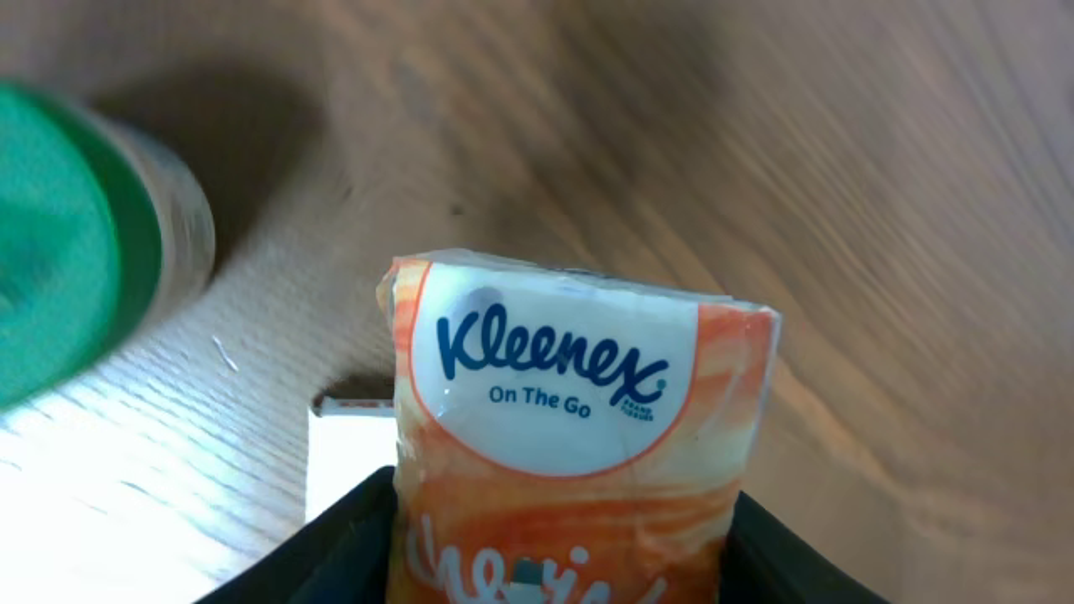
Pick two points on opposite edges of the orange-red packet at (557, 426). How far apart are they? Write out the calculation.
True size ≈ 4.7 cm
Edges: (398, 426), (755, 426)
Apparent size = 755 - 398 = 357 px
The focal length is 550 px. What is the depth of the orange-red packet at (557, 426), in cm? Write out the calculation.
Distance from the camera = focal length * true size / apparent size = 550 * 4.7 / 357 = 7.2 cm
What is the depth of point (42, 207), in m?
0.094
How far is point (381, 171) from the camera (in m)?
0.188
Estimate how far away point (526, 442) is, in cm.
6.8
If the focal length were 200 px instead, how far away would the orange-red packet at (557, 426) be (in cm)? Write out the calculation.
Distance from the camera = focal length * true size / apparent size = 200 * 4.7 / 357 = 2.6 cm
